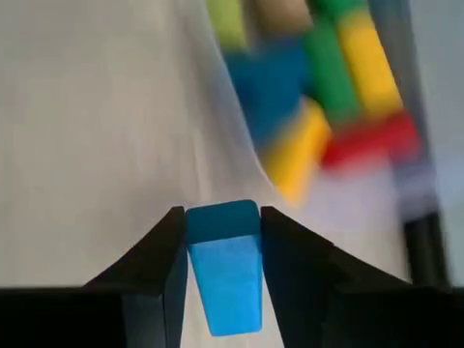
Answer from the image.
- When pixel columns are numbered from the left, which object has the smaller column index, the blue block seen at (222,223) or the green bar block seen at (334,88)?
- The blue block
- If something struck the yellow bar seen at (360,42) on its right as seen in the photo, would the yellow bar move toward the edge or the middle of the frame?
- The middle
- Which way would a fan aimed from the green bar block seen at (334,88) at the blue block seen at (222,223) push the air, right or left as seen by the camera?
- Left
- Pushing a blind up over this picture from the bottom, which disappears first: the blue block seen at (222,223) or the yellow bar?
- The blue block
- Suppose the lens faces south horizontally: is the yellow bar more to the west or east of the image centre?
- West
